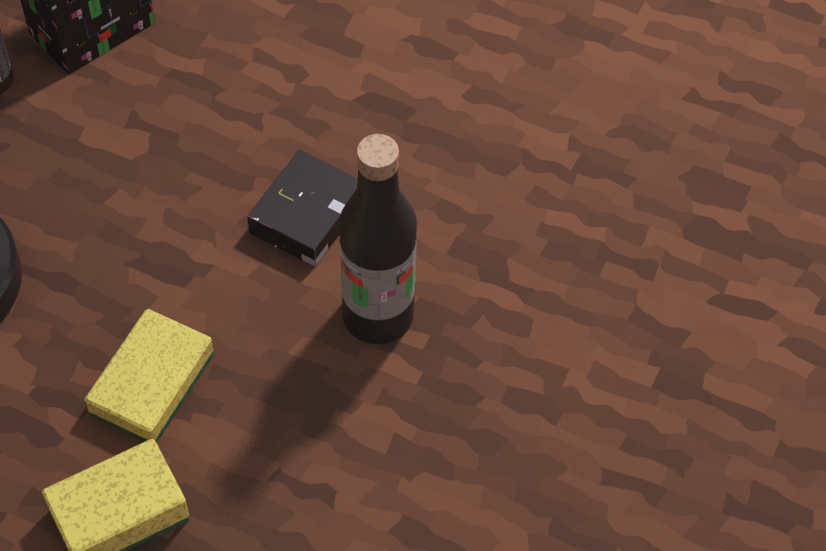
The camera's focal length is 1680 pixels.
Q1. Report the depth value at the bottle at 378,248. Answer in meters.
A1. 1.28

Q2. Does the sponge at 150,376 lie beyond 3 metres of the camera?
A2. Nope

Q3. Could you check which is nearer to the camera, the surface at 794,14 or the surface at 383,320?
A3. surface at 383,320

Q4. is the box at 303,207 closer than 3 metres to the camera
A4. Yep

